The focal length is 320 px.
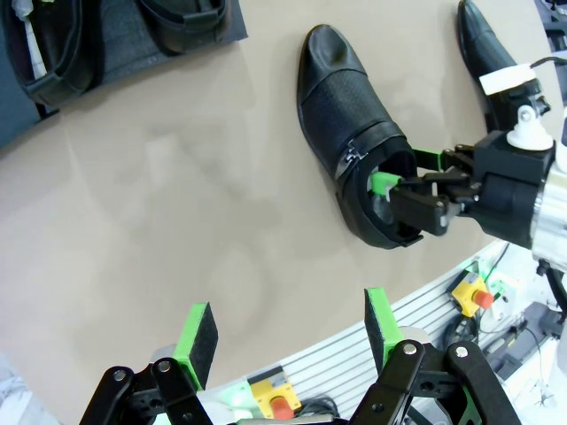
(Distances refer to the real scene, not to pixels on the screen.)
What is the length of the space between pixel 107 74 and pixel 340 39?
25.5 centimetres

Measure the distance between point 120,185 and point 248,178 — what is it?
0.484 ft

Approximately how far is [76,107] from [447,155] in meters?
0.41

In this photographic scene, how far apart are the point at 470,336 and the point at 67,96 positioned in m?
0.91

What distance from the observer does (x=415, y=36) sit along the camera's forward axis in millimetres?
393

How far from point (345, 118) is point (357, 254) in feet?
0.62

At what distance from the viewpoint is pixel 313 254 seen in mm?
406

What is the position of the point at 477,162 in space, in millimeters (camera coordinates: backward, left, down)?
(-226, -153, -44)

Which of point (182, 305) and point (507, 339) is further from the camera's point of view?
point (507, 339)

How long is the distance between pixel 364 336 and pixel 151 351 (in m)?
0.43

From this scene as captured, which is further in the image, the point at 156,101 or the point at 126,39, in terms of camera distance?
the point at 156,101

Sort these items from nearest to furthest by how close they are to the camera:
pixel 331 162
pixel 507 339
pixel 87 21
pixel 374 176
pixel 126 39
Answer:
pixel 87 21 < pixel 126 39 < pixel 374 176 < pixel 331 162 < pixel 507 339

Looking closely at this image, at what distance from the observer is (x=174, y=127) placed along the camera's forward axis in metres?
0.33

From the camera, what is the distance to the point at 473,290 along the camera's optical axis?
62.3 cm

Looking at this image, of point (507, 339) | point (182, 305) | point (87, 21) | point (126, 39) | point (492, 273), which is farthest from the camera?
point (507, 339)

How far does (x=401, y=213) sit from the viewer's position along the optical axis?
26.6cm

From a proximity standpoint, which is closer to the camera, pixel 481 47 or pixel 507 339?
pixel 481 47

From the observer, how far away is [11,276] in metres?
0.29

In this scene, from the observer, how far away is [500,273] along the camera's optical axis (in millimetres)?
663

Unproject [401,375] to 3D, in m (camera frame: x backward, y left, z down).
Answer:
(-0.084, -0.034, 0.047)

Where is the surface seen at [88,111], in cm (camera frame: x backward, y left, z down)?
(-29.8, 22.1, -11.9)

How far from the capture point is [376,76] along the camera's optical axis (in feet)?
1.27

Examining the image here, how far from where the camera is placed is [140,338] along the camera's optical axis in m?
0.36
